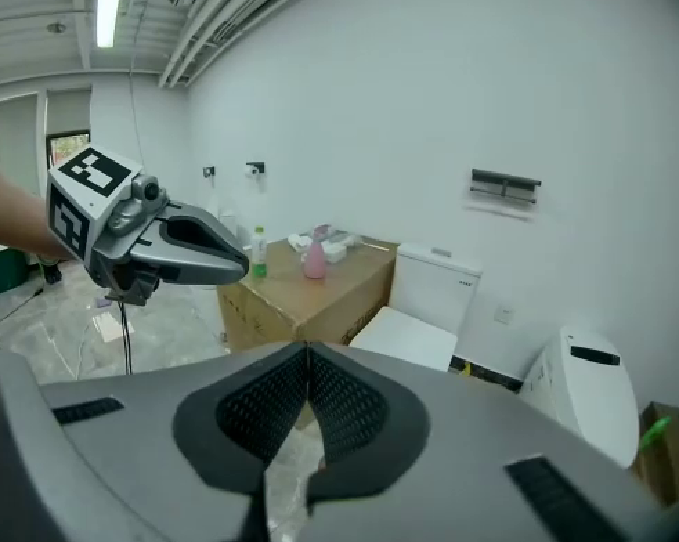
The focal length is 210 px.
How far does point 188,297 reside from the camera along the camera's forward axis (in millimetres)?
1606

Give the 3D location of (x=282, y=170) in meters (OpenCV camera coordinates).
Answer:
(-0.458, -0.822, 1.540)

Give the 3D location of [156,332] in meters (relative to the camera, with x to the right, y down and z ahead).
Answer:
(-1.305, 0.505, 1.186)

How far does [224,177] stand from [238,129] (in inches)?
26.03

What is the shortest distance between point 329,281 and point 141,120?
4005 millimetres

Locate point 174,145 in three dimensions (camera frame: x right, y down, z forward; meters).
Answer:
(-2.773, -2.068, 2.474)

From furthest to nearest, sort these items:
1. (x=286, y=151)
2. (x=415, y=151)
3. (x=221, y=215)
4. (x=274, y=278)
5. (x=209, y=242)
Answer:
(x=221, y=215), (x=286, y=151), (x=415, y=151), (x=274, y=278), (x=209, y=242)

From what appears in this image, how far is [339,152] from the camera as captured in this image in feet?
3.94

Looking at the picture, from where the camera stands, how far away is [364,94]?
959mm

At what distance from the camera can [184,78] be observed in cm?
196.1

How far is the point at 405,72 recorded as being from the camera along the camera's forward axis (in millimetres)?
793

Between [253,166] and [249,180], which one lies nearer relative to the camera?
[253,166]

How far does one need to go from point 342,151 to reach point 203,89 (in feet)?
8.96

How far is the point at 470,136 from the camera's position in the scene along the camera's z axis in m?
0.79

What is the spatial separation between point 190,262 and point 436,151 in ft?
3.71

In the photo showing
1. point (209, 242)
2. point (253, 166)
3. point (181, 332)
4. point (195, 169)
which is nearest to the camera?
point (209, 242)

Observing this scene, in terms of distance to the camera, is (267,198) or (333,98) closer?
(333,98)

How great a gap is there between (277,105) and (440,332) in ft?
6.30

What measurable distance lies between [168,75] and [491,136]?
3.90 m

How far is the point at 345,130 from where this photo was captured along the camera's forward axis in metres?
1.12

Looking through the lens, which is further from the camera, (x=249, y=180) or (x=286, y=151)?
(x=249, y=180)

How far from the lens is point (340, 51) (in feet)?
2.94

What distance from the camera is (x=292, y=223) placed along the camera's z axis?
1.68 meters
